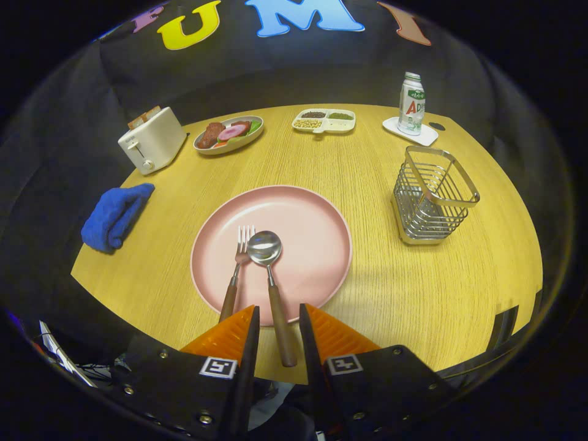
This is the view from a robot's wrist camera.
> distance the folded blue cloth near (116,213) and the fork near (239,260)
Approximately 29.9 centimeters.
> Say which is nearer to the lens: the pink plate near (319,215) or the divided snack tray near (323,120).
The pink plate is in front.
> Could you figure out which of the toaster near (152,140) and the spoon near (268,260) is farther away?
That's the toaster.
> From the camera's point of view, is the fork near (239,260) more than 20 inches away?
no
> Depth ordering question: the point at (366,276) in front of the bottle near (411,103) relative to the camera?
yes
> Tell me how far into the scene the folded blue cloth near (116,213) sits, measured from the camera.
I'd estimate 28.3 centimeters.
